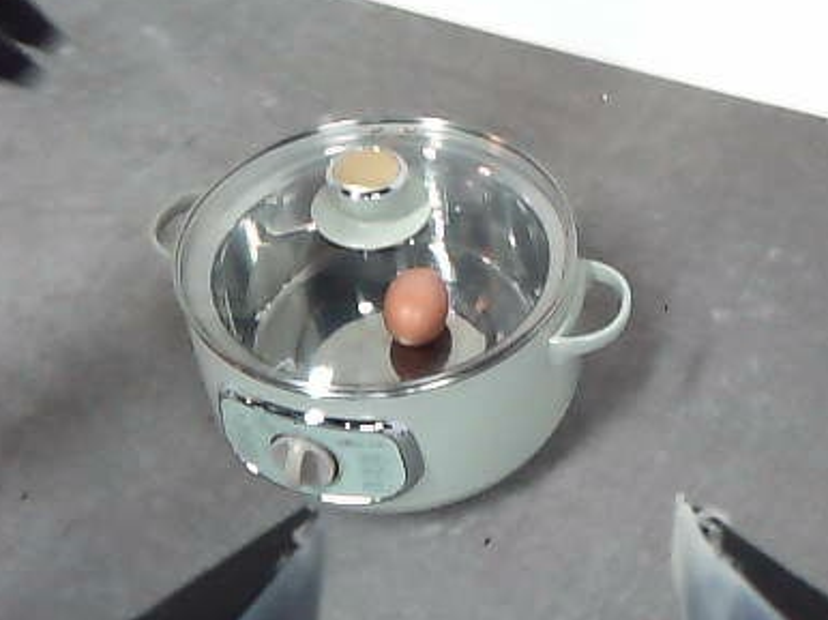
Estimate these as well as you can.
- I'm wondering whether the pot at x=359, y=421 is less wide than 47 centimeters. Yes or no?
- yes
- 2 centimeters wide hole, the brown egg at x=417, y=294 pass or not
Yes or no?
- no
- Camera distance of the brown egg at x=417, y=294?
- 61.7 centimeters
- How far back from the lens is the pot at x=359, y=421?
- 51.3 centimeters
